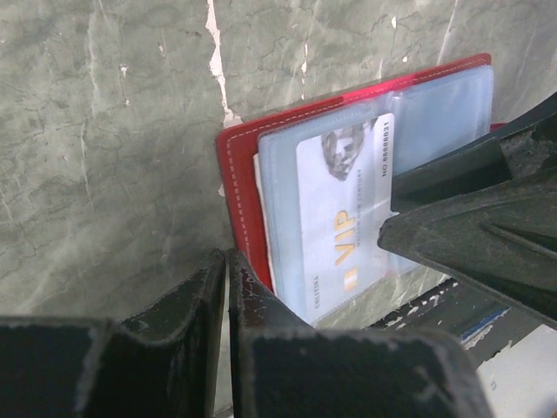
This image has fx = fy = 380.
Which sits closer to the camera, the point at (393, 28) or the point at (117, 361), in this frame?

point at (117, 361)

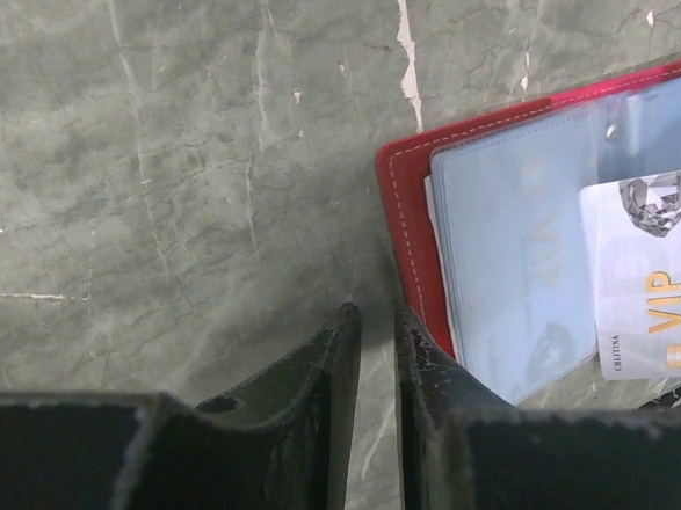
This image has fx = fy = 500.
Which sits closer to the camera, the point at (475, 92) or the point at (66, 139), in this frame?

point at (66, 139)

